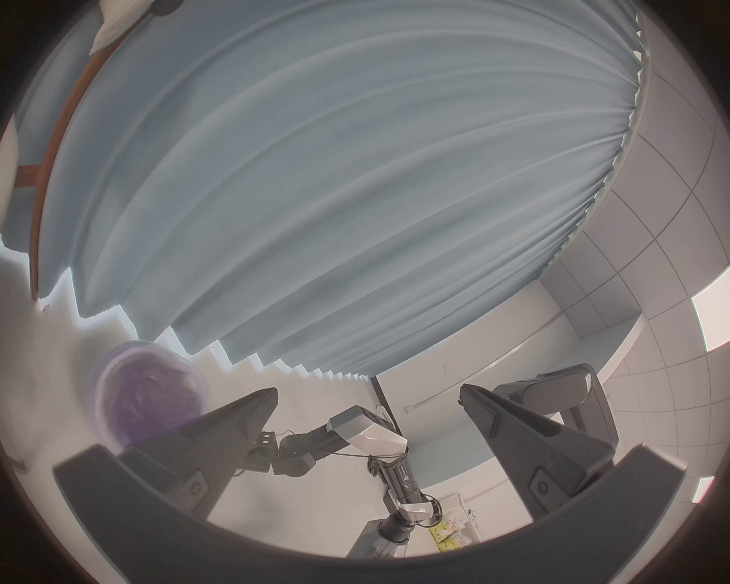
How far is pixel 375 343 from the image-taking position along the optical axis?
1.307 m

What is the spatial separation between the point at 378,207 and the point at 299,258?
0.214m

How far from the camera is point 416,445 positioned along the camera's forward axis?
203.8 cm

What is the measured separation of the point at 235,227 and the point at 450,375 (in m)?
2.611

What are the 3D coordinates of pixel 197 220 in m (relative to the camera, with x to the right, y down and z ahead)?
(-0.302, -0.131, 0.278)

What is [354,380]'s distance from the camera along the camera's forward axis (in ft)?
6.502

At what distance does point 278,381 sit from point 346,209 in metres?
0.926

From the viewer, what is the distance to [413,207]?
1.416 ft

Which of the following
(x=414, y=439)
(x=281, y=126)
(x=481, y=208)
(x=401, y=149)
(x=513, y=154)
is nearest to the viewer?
(x=281, y=126)

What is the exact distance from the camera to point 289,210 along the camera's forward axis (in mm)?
309

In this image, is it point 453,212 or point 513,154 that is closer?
point 513,154

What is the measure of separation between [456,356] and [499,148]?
2382 mm

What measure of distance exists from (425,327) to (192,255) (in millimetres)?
1461

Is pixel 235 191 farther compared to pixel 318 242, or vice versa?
pixel 318 242

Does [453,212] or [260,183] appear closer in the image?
[260,183]

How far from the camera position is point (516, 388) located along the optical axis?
0.167m

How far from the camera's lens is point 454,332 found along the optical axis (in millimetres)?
2363

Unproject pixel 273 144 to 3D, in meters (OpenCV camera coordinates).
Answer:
(-0.151, -0.247, 0.263)

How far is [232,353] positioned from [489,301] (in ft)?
6.992

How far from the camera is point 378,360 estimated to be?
1814mm

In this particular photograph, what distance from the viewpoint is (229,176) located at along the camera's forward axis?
10.41 inches

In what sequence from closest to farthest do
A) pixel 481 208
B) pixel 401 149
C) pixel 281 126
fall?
pixel 281 126 < pixel 401 149 < pixel 481 208

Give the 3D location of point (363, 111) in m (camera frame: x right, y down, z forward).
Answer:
(-0.002, -0.310, 0.264)
